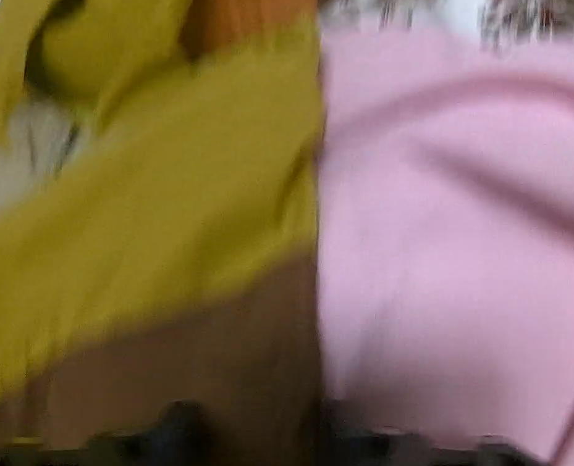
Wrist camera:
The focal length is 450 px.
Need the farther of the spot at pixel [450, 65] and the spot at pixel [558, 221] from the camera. the spot at pixel [450, 65]
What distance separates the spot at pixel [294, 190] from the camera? 0.181m
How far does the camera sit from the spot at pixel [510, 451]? 0.077m
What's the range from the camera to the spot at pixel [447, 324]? 0.136m
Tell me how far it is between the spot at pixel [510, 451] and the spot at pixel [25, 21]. 0.411m
